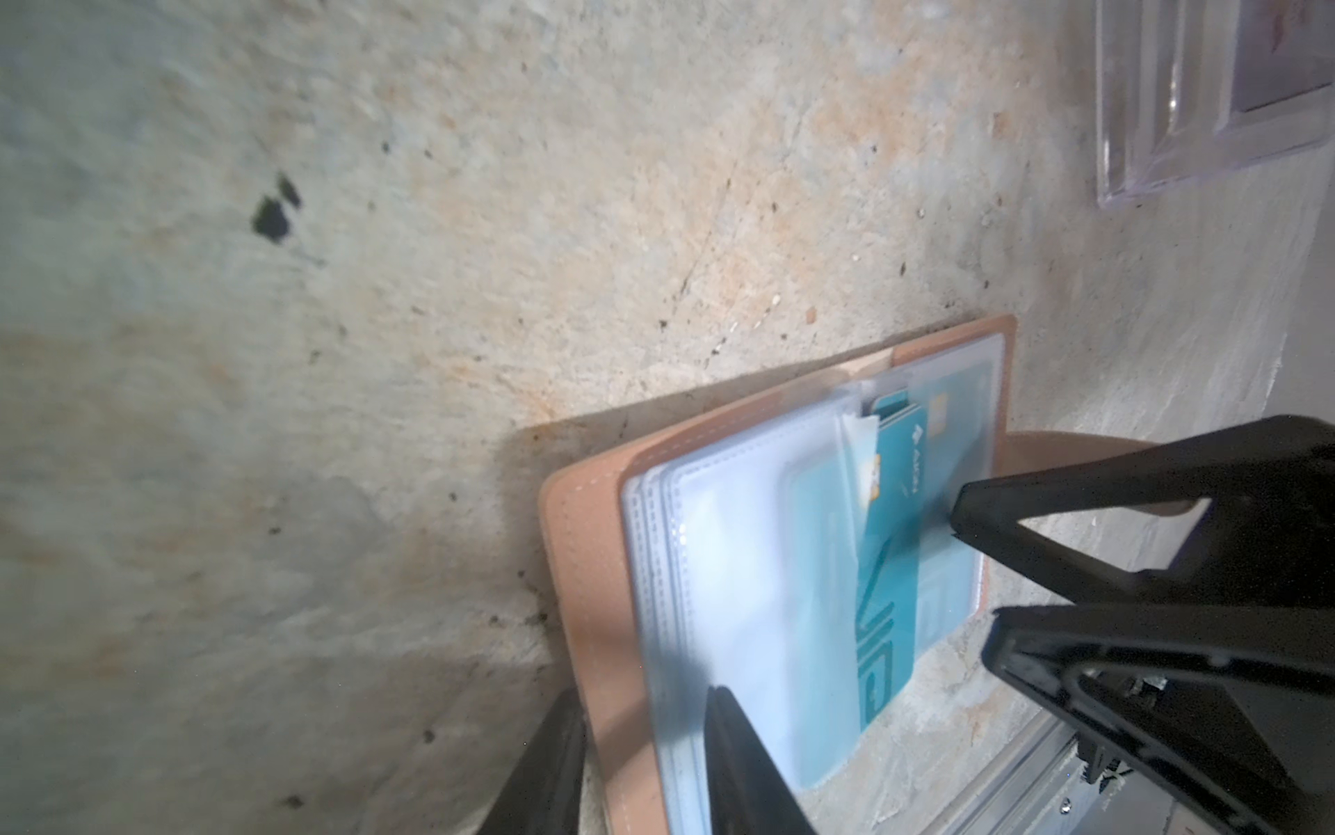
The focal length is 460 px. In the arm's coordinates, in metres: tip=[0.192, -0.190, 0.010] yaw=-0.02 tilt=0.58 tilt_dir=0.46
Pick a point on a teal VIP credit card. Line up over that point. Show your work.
Teal VIP credit card: pixel (892, 550)
Going straight down, the gripper lands at: (631, 702)
Error right in the picture ≈ 0.085 m
Error up in the picture ≈ 0.013 m
Picture right, in the arm's axes = (cos(yaw), sin(yaw)) = (cos(-0.02), sin(-0.02)) = (1.000, -0.020)
Picture up, in the arm's axes = (-sin(yaw), cos(yaw)) = (0.020, 1.000)
Move = error right × picture right + error up × picture up = 0.085 × (1.000, -0.020) + 0.013 × (0.020, 1.000) = (0.085, 0.011) m
Goal = tip + move = (0.192, -0.190) + (0.085, 0.011) = (0.277, -0.179) m
Length of the move = √(0.085² + 0.011²) = 0.086 m
Lined up already (within 0.02 m)? 0.086 ≥ 0.02, so no
